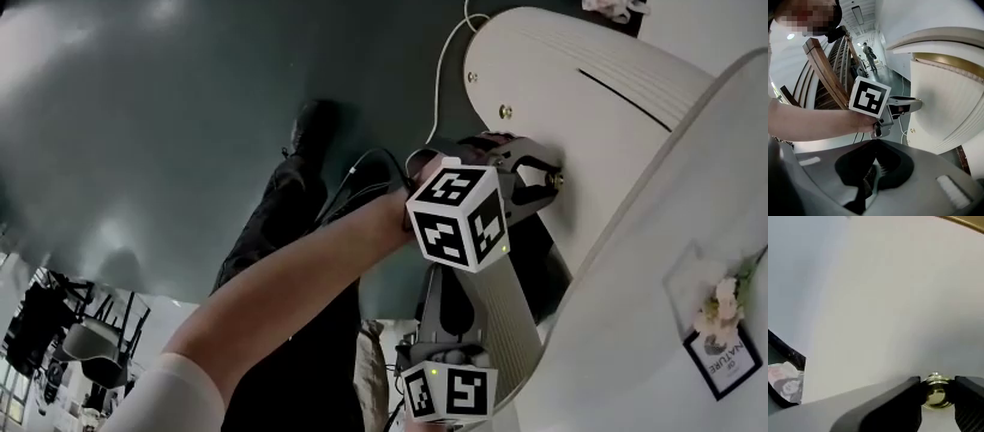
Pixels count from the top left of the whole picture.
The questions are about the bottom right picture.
Q: What depth would a depth sensor at the camera report for the spot at x=822, y=261?
A: about 77.6 centimeters
Q: Could you estimate how far the spot at x=799, y=261 is from the camera?
A: about 83.3 centimeters
Q: What's the distance between the spot at x=835, y=229 and the spot at x=938, y=301?
A: about 81.6 centimeters
Q: What is the depth value of the spot at x=938, y=301?
A: about 8.9 centimeters
Q: Could you estimate how far the spot at x=835, y=229 is from the camera?
A: about 73.0 centimeters
